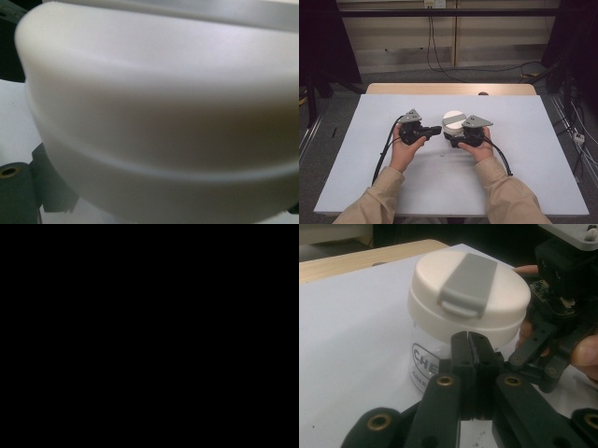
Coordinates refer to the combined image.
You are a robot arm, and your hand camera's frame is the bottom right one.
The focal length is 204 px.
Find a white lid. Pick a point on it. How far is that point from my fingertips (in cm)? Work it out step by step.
Where the fingertips would meet: at (464, 349), depth ≈ 11.4 cm
White lid: at (469, 294), depth ≈ 11.0 cm
Ahead = object depth − fingertip depth = 11.0 − 11.4 = -0.4 cm
Right of the fingertips ≈ 0.2 cm
Down from the fingertips ≈ -3.0 cm
Total distance = √(ahead² + right² + down²) = √((-0.4)² + 0.2² + (-3.0)²) = 3.0 cm
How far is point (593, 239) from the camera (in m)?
0.11
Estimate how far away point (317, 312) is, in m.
0.24
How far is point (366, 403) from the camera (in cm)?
17.5
